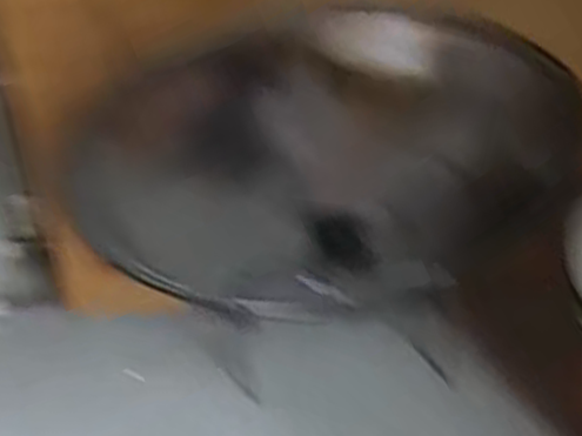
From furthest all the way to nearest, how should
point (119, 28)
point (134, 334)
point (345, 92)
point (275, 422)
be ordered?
1. point (134, 334)
2. point (275, 422)
3. point (119, 28)
4. point (345, 92)

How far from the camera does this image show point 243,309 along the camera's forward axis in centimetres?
72.2

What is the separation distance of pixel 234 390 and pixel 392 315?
5.33 inches

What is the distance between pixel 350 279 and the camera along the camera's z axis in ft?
2.086

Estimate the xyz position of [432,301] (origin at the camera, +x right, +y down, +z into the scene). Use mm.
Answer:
(109, 64, 709)

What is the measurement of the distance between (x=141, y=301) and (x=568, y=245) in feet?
1.180

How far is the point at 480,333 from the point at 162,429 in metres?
0.257

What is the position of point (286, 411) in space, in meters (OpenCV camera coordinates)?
(-0.003, 0.146, 0.694)

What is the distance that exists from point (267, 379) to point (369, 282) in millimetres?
126

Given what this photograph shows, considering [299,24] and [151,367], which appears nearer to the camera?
[299,24]

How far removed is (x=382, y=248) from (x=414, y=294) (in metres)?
0.108

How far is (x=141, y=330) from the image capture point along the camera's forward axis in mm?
763

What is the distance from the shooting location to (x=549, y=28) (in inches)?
25.99

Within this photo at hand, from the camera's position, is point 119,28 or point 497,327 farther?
point 497,327

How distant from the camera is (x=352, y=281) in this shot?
63.9cm

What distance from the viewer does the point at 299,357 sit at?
0.714m

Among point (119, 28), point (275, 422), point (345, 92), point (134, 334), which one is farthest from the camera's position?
point (134, 334)

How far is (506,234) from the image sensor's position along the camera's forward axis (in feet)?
2.217

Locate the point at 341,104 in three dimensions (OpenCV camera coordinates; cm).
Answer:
(2.8, -6.4, 51.3)

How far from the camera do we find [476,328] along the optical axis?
71.3 cm

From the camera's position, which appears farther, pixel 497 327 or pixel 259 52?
pixel 497 327

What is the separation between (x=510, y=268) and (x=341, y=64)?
0.276 m

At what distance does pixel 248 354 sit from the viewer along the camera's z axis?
2.367ft
